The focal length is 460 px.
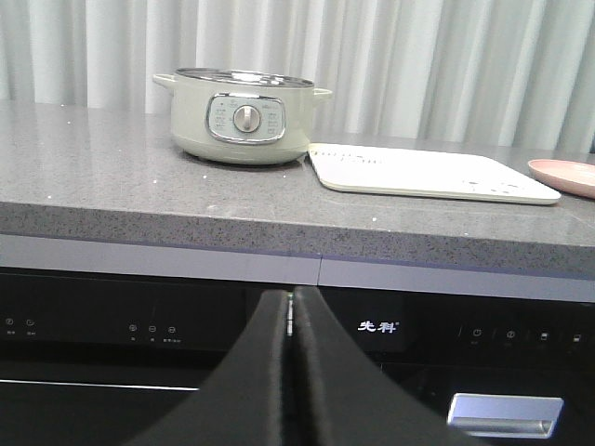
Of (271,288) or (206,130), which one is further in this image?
(206,130)

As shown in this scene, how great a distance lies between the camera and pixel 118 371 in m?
0.595

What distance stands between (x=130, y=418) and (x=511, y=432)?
53.7cm

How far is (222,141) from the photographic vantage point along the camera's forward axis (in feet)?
2.257

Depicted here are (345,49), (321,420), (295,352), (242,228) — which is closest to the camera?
(321,420)

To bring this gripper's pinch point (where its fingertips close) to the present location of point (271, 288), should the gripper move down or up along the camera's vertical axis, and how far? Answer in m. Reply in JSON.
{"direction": "down", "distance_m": 0.075}

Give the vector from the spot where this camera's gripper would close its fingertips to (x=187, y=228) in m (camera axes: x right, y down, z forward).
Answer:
(-0.115, -0.003, 0.411)

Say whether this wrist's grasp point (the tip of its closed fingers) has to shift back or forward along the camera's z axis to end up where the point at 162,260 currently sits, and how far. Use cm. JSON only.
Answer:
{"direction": "forward", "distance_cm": 43.2}

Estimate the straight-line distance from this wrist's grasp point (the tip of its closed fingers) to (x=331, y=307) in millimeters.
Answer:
483

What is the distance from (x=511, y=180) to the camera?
2.565 ft

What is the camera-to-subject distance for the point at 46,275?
55.0 cm

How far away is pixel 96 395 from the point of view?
0.593 metres

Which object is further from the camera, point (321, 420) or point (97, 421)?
point (97, 421)

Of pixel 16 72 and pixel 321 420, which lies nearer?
pixel 321 420

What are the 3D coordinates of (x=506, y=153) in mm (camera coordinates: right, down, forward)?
(499, -116, 1059)

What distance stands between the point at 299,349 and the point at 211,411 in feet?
0.117

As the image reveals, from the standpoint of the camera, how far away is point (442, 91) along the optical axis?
114.1 centimetres

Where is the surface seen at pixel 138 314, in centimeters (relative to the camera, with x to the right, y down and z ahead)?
(-18.3, 13.7, 57.5)

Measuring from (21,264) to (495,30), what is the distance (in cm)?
108.7

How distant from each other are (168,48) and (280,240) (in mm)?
744

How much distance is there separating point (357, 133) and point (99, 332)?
0.769 meters

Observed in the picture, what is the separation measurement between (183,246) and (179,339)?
0.131m

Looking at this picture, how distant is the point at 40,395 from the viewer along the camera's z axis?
59.1 centimetres

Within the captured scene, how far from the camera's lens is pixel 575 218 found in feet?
2.131

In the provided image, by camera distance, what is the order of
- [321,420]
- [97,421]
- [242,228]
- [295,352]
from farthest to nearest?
[97,421]
[242,228]
[295,352]
[321,420]

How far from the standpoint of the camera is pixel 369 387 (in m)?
0.073

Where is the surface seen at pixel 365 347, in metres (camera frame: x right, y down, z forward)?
(0.104, 0.188, 0.612)
